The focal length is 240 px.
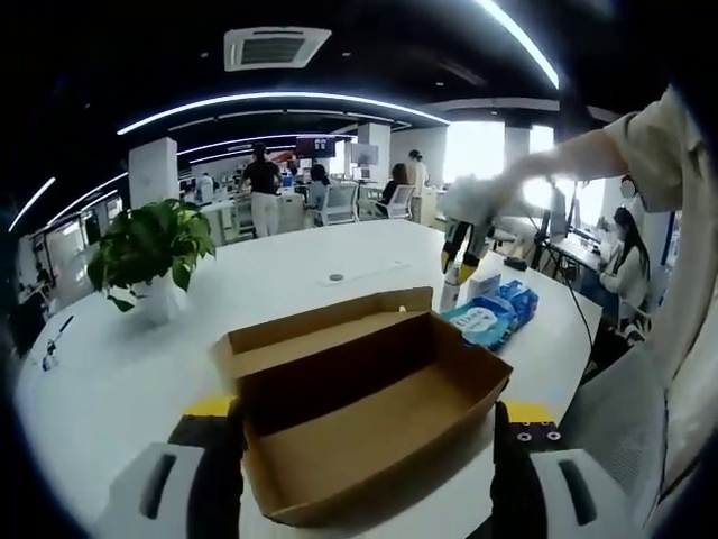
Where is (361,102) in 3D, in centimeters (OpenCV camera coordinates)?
(-17.3, -386.7, 365.7)

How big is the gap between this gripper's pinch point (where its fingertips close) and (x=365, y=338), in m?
0.17

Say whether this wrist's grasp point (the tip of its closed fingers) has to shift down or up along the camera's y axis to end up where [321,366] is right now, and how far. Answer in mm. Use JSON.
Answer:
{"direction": "down", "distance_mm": 38}

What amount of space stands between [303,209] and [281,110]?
280.9 cm

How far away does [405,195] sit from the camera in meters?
2.93

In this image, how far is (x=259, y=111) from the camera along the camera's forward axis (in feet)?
10.66

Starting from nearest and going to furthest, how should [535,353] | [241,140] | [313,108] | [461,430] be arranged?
[461,430], [535,353], [313,108], [241,140]

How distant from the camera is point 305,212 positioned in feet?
9.58

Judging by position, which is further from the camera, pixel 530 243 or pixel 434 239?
pixel 530 243

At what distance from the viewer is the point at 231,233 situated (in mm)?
2783

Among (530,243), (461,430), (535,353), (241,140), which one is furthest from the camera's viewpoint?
(241,140)

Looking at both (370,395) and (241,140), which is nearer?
(370,395)

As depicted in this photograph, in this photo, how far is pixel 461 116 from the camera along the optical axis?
147.00 inches

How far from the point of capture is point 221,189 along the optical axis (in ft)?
13.43

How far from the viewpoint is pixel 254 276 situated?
25.23 inches

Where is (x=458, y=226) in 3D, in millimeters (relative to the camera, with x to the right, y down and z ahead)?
(160, -121, 396)

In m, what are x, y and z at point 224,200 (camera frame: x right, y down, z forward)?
(-3.062, -1.949, 4.017)

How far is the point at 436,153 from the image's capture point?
178.91 inches

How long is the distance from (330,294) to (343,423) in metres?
0.34

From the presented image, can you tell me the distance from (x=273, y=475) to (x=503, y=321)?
43.7 centimetres

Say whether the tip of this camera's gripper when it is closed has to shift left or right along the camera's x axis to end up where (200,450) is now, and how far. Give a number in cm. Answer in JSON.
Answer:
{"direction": "left", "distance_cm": 5.7}

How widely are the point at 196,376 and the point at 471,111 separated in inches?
218.49

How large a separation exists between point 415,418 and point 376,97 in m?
4.81

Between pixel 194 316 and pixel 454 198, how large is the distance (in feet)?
1.99

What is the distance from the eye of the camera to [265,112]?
132.40 inches

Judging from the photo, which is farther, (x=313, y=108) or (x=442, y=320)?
(x=313, y=108)

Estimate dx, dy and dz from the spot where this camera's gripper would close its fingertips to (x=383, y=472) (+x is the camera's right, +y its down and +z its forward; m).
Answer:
(0.012, 0.086, 0.018)
